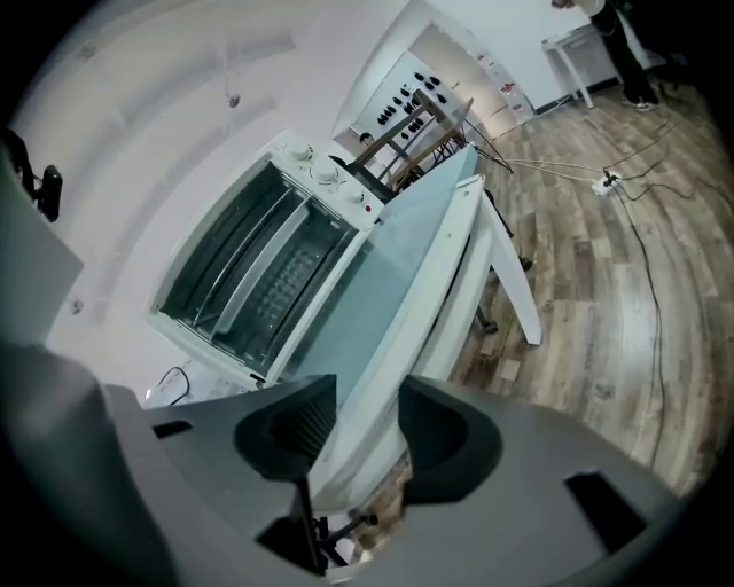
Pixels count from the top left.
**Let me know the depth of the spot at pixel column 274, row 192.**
Approx. 27.9 cm.

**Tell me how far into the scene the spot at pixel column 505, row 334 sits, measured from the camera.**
Approx. 65.1 cm.

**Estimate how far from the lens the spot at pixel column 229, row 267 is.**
Approx. 24.7 cm.

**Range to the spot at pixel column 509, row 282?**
Approx. 35.0 cm.

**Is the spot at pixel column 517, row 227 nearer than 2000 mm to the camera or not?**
Yes.

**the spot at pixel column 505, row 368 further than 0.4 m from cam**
Yes.

